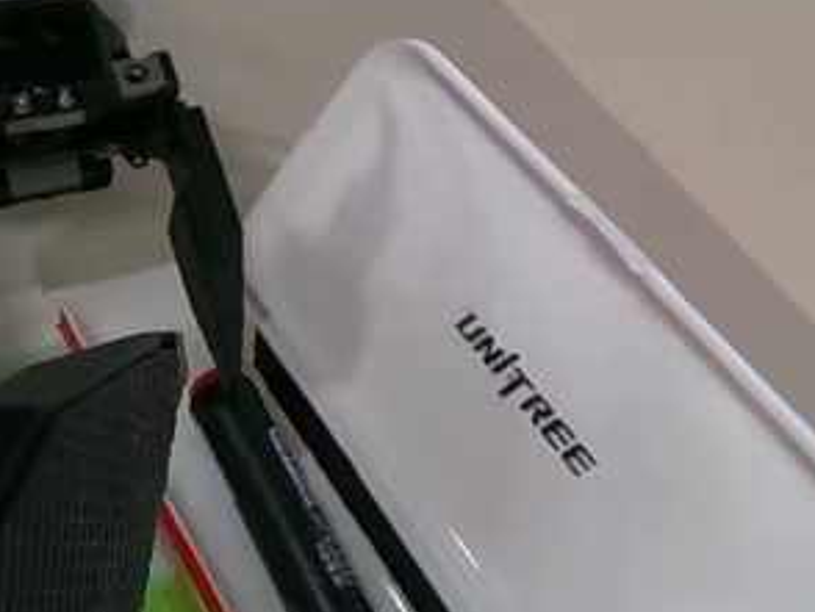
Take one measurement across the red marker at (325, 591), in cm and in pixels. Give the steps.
True span ≈ 1.8 cm
Edges: (288, 610), (355, 577)
Apparent span = √((355 − 288)² + (610 − 577)²) = 75 px
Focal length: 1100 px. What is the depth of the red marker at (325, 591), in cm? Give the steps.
Depth = focal length × true span ÷ apparent span = 1100 × 1.8 ÷ 75 = 26.4 cm
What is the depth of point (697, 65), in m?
0.528
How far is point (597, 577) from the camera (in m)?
0.249
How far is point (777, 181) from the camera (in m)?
0.469
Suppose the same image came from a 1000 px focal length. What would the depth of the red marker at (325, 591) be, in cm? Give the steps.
Depth = focal length × true span ÷ apparent span = 1000 × 1.8 ÷ 75 = 24.0 cm
